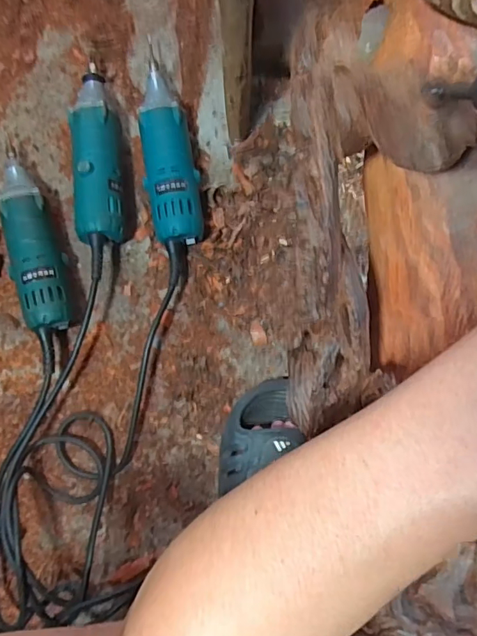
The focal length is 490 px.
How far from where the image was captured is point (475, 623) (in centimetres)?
29.7

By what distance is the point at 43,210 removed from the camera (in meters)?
0.520

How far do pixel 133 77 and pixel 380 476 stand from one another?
22.44 inches

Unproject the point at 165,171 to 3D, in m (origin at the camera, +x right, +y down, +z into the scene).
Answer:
(-0.075, -0.152, 0.504)

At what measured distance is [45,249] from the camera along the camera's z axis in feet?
1.685

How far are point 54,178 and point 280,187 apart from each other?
263 mm

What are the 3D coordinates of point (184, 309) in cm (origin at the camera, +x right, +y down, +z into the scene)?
(-6.0, -1.0, 54.3)

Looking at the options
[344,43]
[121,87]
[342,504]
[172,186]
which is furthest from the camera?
[121,87]

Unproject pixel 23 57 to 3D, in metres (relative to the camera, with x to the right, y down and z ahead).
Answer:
(-0.260, -0.314, 0.587)

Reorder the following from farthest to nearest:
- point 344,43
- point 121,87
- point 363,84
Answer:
1. point 121,87
2. point 344,43
3. point 363,84

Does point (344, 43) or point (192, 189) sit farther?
point (192, 189)

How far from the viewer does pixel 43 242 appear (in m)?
0.515

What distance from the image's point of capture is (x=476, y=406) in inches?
5.29

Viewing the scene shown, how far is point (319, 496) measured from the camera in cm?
16.4

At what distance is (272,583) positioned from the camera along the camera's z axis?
0.172 m

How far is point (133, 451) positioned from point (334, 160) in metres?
0.402

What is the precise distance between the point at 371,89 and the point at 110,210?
1.166ft

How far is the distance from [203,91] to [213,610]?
54.2cm

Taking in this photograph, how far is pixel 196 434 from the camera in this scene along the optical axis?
52.8cm

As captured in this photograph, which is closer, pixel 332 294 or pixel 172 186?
pixel 332 294

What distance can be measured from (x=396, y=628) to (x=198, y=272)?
1.224ft

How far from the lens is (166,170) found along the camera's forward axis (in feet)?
1.656

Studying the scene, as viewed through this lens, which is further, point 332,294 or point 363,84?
point 332,294
